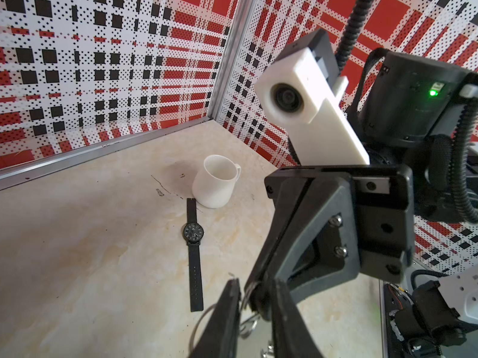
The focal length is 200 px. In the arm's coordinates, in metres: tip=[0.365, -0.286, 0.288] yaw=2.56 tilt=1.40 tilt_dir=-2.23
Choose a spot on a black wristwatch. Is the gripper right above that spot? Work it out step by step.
Black wristwatch: pixel (193, 231)
Spot straight below the gripper: (251, 296)
Gap right in the image ~ -0.020 m
Gap up in the image ~ 0.218 m
Image right, in the arm's axes = (cos(yaw), sin(yaw)) = (cos(2.56), sin(2.56)) = (-0.836, 0.549)
Image up, in the arm's axes = (-sin(yaw), cos(yaw)) = (-0.549, -0.836)
Move = gap right * image right + gap up * image up = -0.020 * (-0.836, 0.549) + 0.218 * (-0.549, -0.836) = (-0.103, -0.193) m
New position = tip + move = (0.365, -0.286) + (-0.103, -0.193) = (0.262, -0.479) m
Distance to move = sqrt((-0.103)**2 + (-0.193)**2) = 0.219 m
Lined up (within 0.02 m)? 0.219 >= 0.02, so no
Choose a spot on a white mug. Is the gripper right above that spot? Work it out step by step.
White mug: pixel (215, 182)
Spot straight below the gripper: (251, 296)
Gap right in the image ~ -0.005 m
Gap up in the image ~ 0.288 m
Image right, in the arm's axes = (cos(yaw), sin(yaw)) = (cos(2.56), sin(2.56)) = (-0.836, 0.549)
Image up, in the arm's axes = (-sin(yaw), cos(yaw)) = (-0.549, -0.836)
Move = gap right * image right + gap up * image up = -0.005 * (-0.836, 0.549) + 0.288 * (-0.549, -0.836) = (-0.154, -0.244) m
New position = tip + move = (0.365, -0.286) + (-0.154, -0.244) = (0.211, -0.530) m
Distance to move = sqrt((-0.154)**2 + (-0.244)**2) = 0.289 m
Lined up (within 0.02 m)? 0.289 >= 0.02, so no
